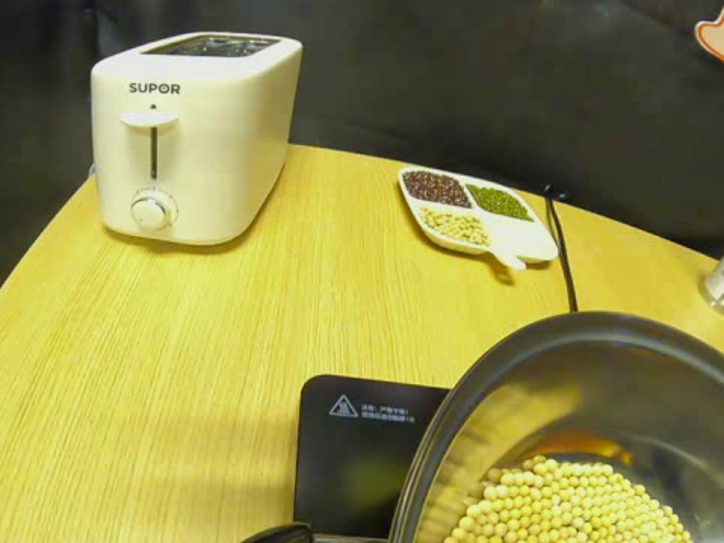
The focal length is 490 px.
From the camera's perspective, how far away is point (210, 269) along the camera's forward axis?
14.18 inches

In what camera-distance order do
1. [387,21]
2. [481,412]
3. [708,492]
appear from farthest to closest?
[387,21]
[708,492]
[481,412]

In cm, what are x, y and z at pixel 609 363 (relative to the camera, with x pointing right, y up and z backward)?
(10.7, -3.9, -18.5)

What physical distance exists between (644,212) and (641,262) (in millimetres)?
122

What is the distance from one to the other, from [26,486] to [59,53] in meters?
0.54

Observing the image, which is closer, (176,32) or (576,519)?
(576,519)

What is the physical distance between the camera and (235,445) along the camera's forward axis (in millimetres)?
241

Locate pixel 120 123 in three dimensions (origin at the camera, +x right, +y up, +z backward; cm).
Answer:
(-16.4, 13.0, -30.2)

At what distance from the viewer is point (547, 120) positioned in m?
0.56

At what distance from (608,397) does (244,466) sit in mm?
190

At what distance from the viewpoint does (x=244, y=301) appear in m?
0.34

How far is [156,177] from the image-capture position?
1.081 ft

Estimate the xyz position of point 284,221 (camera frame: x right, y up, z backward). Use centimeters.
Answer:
(-6.8, 5.3, -43.4)

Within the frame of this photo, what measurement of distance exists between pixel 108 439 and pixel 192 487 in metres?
0.06

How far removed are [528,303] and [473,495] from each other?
0.26 metres

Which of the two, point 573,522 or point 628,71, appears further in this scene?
point 628,71

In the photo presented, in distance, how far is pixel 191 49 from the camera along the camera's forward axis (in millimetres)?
364

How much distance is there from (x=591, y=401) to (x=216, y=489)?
0.19 m

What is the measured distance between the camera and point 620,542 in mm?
172

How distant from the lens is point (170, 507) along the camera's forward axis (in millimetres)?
201

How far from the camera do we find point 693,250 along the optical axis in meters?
0.65

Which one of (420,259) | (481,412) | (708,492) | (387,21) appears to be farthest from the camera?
(387,21)

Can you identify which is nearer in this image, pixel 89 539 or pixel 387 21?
pixel 89 539
